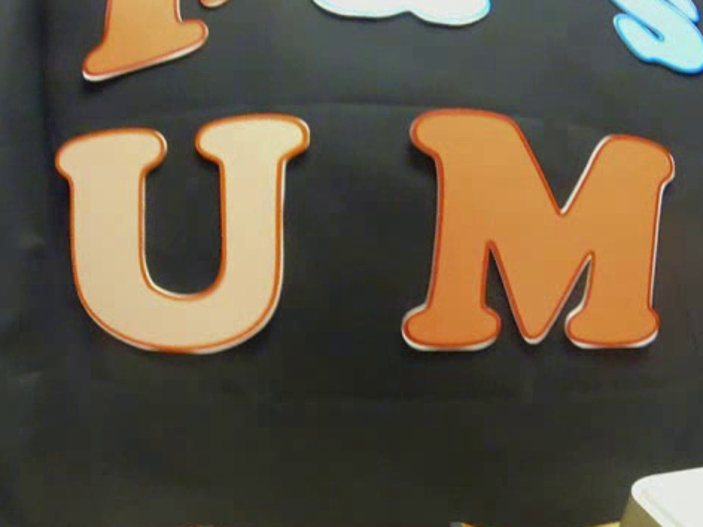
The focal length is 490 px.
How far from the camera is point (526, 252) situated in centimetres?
54.2

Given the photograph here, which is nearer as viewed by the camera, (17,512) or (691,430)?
(17,512)

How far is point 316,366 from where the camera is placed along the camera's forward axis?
530 millimetres

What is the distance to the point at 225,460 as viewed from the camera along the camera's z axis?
1.737 feet

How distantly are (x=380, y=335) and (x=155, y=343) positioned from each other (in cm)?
26.1

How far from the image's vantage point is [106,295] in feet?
1.65

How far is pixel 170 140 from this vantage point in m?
0.51

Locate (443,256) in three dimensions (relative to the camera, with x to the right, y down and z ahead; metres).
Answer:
(0.104, -0.010, 0.533)

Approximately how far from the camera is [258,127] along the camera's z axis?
20.00 inches

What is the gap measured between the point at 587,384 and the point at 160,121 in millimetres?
654

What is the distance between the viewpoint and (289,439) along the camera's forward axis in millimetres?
535

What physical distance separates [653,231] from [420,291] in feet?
1.14

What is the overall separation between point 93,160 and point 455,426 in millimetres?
577

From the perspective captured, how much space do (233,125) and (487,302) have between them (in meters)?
0.37

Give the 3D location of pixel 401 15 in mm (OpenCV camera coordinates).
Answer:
(65, -356, 523)

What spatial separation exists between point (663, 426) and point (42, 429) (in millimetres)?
898

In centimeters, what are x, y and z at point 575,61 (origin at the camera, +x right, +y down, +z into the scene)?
(30.0, -32.0, 54.3)

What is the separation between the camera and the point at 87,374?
0.51 meters

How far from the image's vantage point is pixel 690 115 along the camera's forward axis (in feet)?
1.87
